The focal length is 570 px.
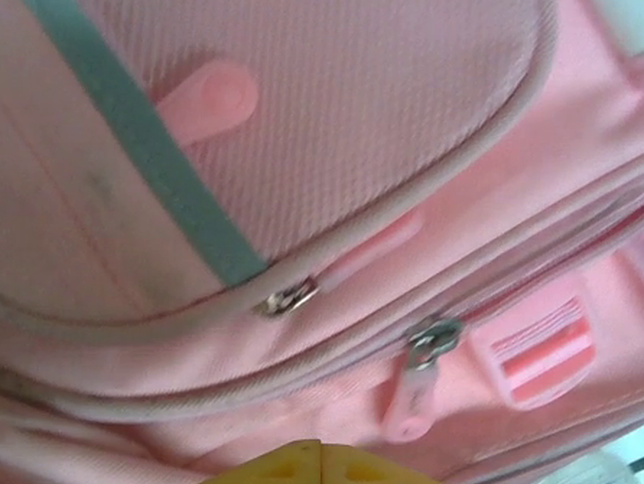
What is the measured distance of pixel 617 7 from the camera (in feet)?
0.415

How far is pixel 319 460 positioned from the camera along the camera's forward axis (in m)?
0.082

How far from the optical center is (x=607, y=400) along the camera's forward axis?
15.4 centimetres

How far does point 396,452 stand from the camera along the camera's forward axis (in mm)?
152
